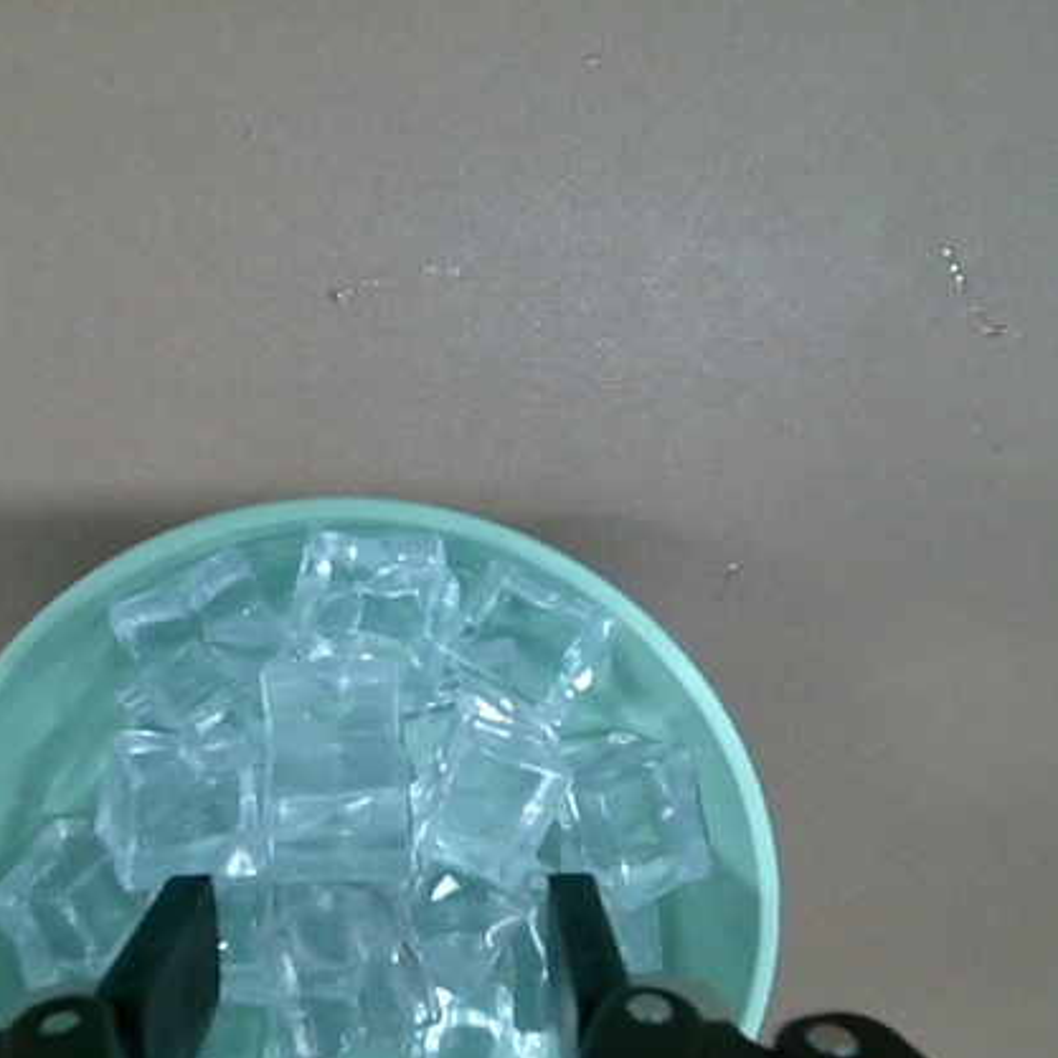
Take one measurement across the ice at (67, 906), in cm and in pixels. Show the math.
Physical size ≈ 2.1 cm
Edge pixels: (15, 947), (113, 870)
Apparent size = √((113 - 15)² + (947 - 870)²) = 125 px
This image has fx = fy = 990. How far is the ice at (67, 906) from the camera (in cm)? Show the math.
Depth = focal length · physical size / apparent size = 990 · 2.1 / 125 = 16.6 cm
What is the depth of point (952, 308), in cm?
19.2
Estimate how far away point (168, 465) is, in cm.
19.3
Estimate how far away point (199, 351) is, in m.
0.190
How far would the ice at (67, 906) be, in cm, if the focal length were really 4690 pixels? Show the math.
Depth = focal length · physical size / apparent size = 4690 · 2.1 / 125 = 78.8 cm
